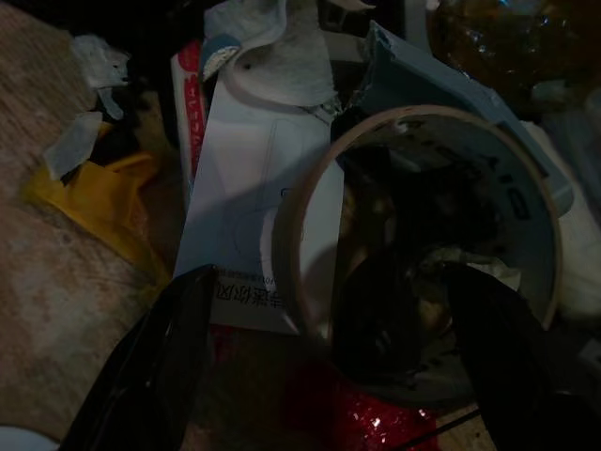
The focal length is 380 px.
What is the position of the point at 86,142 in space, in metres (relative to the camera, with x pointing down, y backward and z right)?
(-0.028, -0.135, -0.076)

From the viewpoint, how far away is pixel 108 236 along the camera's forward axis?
0.431 feet

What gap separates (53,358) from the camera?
0.408 ft

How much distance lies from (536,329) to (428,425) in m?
0.083

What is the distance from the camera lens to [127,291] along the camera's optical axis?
5.25 inches

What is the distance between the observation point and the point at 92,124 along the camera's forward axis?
139 mm

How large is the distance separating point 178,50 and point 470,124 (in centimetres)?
10.7

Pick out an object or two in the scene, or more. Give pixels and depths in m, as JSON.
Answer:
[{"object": "white printed card", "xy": [250, 215], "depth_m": 0.111}]

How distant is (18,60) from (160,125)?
61 millimetres

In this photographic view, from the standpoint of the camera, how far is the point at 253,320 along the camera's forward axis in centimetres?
10.9

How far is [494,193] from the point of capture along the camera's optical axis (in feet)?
0.381

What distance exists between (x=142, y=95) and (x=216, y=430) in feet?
0.415

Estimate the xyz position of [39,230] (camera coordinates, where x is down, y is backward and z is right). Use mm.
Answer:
(3, -134, -92)

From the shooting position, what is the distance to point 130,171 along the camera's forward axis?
138 mm

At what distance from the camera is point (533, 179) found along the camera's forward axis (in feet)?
0.348
